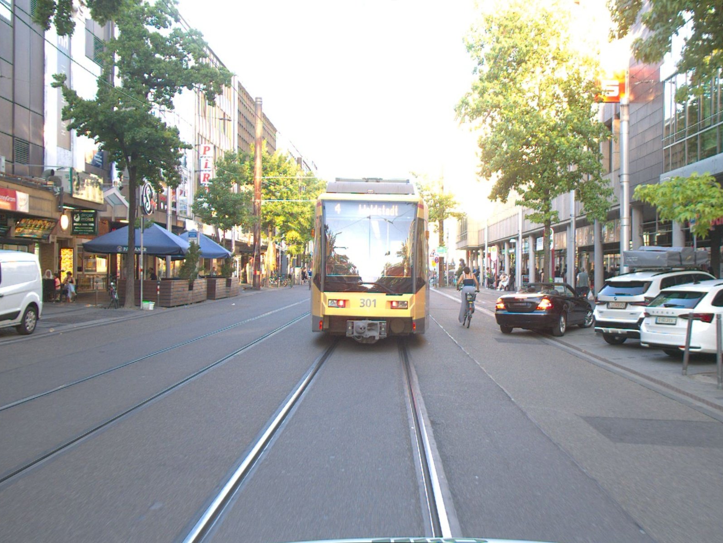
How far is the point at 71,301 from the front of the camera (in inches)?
1139

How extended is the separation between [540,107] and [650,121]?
391 centimetres

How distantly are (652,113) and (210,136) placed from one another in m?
38.3

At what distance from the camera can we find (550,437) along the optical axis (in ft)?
22.8

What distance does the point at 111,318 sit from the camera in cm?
2304

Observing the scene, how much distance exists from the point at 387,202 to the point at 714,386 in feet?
22.1

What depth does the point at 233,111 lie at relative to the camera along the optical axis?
208ft

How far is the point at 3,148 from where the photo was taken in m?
26.4

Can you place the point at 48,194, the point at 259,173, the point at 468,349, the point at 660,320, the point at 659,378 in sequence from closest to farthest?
the point at 659,378 < the point at 660,320 < the point at 468,349 < the point at 48,194 < the point at 259,173

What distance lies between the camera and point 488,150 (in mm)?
24600

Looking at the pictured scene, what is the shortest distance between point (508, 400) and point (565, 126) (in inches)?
720

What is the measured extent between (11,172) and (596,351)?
21873 millimetres

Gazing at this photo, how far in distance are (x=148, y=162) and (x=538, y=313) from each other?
1757cm

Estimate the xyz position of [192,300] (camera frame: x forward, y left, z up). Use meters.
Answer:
(31.72, 7.24, -1.19)

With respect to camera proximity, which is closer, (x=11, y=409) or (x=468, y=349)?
(x=11, y=409)

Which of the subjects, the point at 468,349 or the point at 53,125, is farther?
the point at 53,125

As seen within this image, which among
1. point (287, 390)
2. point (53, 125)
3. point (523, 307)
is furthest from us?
point (53, 125)

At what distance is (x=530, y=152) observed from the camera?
26210 millimetres

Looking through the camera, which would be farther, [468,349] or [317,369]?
[468,349]

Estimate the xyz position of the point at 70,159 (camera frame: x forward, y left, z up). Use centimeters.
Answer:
(3192, 1250, 461)

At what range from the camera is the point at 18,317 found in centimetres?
1690

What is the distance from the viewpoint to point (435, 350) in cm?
1421

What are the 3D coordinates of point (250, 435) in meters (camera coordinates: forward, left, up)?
(6.86, 1.03, -1.46)
